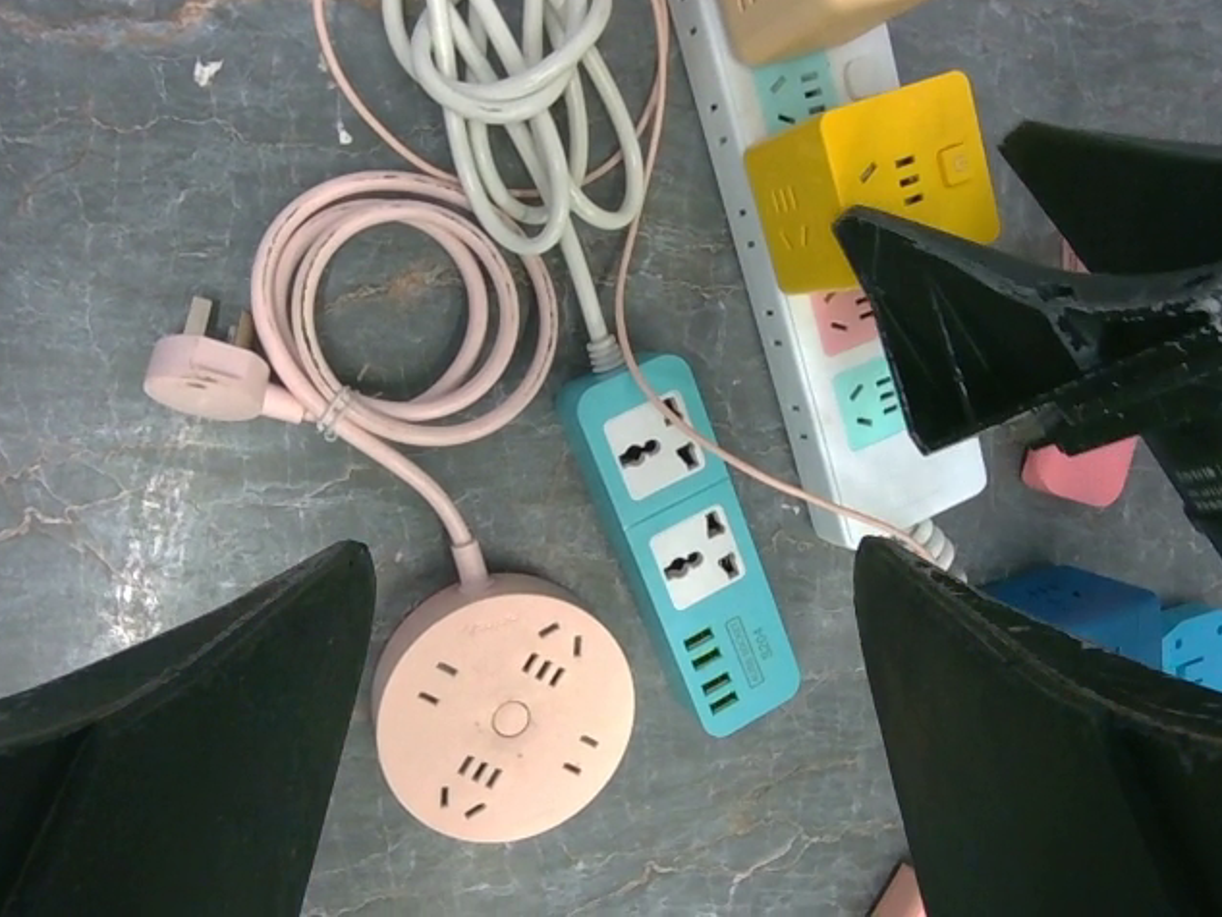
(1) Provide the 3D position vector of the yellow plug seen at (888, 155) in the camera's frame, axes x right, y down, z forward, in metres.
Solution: [0.087, -0.098, 0.271]
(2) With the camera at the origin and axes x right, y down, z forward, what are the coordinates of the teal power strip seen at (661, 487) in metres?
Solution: [0.015, 0.012, 0.324]
